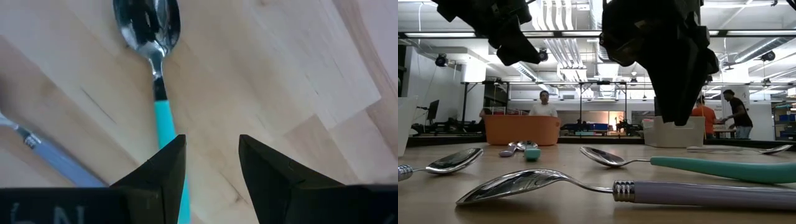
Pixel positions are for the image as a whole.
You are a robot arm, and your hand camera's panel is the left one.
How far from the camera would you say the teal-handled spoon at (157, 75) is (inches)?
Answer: ~5.3 in
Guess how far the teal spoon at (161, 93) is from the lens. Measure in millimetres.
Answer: ~136 mm
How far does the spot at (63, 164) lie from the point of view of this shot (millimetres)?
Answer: ~159 mm
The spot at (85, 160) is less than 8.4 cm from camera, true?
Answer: no
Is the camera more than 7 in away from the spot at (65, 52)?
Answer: no
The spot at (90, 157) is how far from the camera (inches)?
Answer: ~6.4 in
